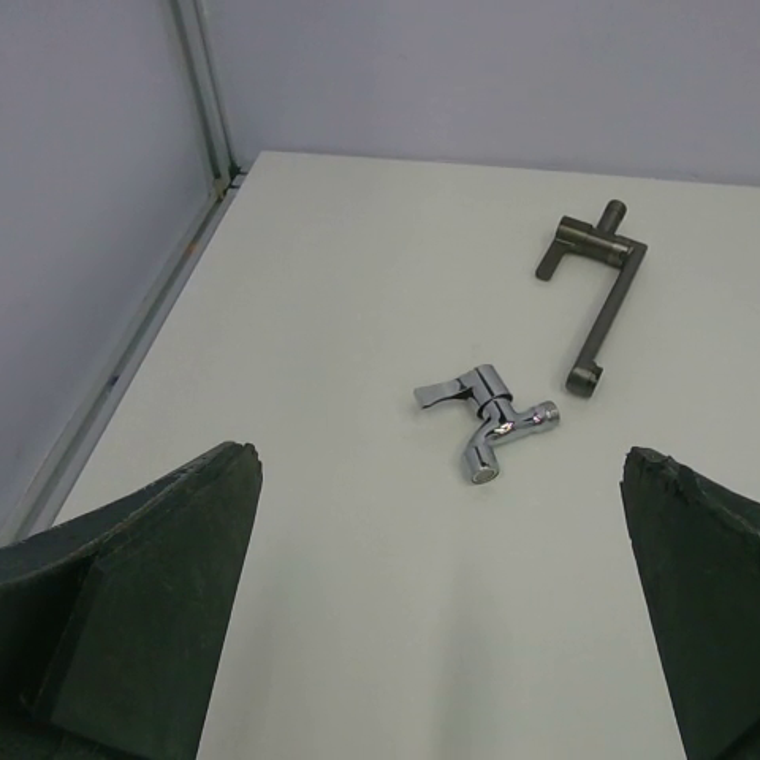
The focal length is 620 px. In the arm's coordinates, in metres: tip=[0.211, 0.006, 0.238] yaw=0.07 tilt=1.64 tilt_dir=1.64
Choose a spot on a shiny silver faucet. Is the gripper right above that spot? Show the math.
Shiny silver faucet: at (482, 388)
Going straight down, the gripper lands at: (428, 728)
Error right in the picture ≈ 0.034 m
Error up in the picture ≈ 0.209 m
Picture right, in the arm's axes = (cos(yaw), sin(yaw)) = (cos(0.07), sin(0.07)) = (0.998, 0.070)
Picture up, in the arm's axes = (-sin(yaw), cos(yaw)) = (-0.070, 0.998)
Move = error right × picture right + error up × picture up = 0.034 × (0.998, 0.070) + 0.209 × (-0.070, 0.998) = (0.019, 0.211) m
New position = tip + move = (0.211, 0.006) + (0.019, 0.211) = (0.230, 0.217) m
Length of the move = √(0.019² + 0.211²) = 0.212 m
Lined up (within 0.02 m)? 0.212 ≥ 0.02, so no
